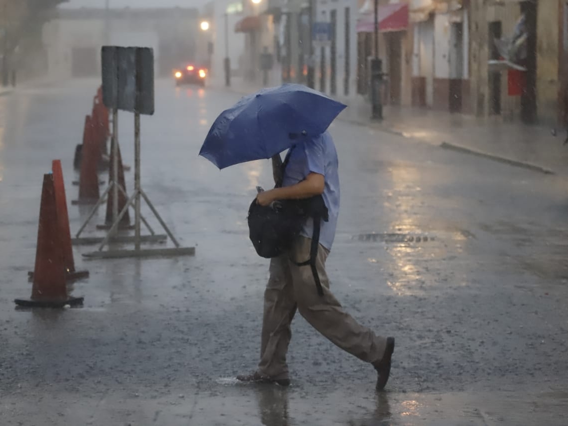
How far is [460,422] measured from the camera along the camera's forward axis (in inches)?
220

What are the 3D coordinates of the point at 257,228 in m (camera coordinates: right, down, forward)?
(-0.13, 0.08, 5.93)

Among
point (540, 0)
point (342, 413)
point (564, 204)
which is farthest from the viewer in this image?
point (540, 0)

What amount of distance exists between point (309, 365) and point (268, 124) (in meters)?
1.59

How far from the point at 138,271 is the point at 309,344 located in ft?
10.1

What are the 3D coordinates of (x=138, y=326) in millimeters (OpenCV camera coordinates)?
(-951, 743, 7850)

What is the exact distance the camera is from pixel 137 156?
1083 cm

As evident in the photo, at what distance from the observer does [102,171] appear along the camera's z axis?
18.2m

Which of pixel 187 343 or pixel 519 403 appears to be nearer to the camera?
pixel 519 403

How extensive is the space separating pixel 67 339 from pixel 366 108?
32601 millimetres

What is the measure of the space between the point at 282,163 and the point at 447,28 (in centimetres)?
3291

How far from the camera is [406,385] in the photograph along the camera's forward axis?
6.35 m

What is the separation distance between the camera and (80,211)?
545 inches

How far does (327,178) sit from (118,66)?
5385mm

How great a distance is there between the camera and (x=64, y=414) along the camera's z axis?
5.78 meters

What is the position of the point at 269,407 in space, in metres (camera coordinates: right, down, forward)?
(-0.07, 0.95, 5.90)

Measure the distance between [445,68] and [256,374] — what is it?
108 ft

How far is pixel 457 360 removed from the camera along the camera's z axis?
6880mm

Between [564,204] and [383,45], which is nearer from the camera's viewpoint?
[564,204]

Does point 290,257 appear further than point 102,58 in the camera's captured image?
No

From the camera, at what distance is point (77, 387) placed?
249 inches

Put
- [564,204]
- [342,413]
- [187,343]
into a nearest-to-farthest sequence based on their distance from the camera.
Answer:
1. [342,413]
2. [187,343]
3. [564,204]

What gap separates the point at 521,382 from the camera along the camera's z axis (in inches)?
252
